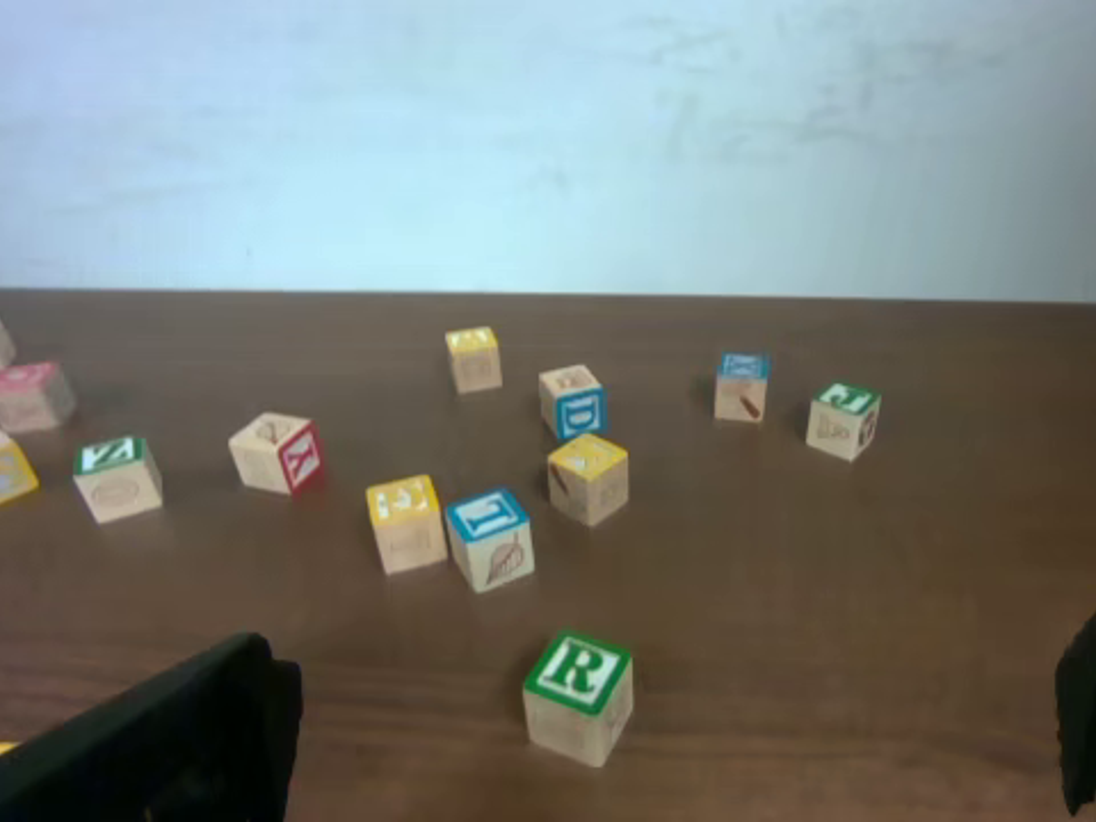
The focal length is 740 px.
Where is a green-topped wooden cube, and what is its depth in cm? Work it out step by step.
Position in the image: (848, 407)
Edges: (834, 456), (851, 387)
Size in pixels = sqrt((851 - 834)^2 + (456 - 387)^2) = 71 px
True size ≈ 4.1 cm
Depth = focal length * true size / size in pixels = 740 * 4.1 / 71 = 42.7 cm
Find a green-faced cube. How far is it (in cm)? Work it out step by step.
Position in the image: (581, 683)
Edges: (557, 750), (601, 642)
Size in pixels = sqrt((601 - 557)^2 + (750 - 642)^2) = 117 px
True size ≈ 4.0 cm
Depth = focal length * true size / size in pixels = 740 * 4.0 / 117 = 25.3 cm
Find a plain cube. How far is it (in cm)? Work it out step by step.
Position in the image: (590, 460)
Edges: (589, 434), (589, 524)
Size in pixels = 524 - 434 = 90 px
True size ≈ 4.6 cm
Depth = focal length * true size / size in pixels = 740 * 4.6 / 90 = 37.8 cm
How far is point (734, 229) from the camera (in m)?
0.596
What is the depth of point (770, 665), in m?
0.304
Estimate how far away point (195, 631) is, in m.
0.319
